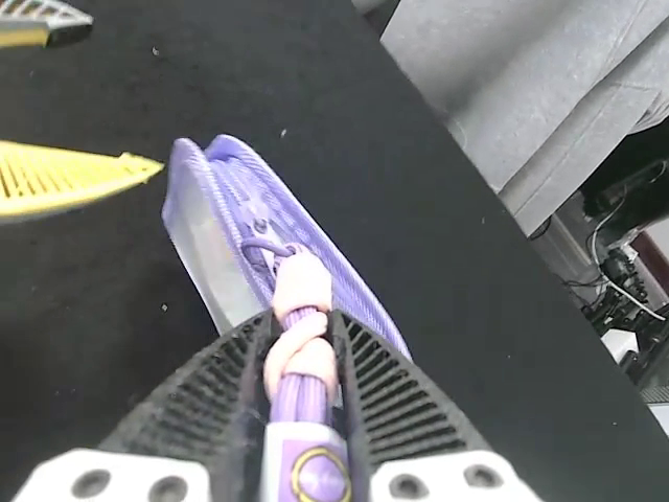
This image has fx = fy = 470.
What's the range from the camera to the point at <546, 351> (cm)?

46.5

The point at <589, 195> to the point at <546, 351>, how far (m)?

1.476

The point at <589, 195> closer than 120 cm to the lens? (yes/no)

No.

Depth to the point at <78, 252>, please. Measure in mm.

357

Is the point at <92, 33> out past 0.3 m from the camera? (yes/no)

Yes.

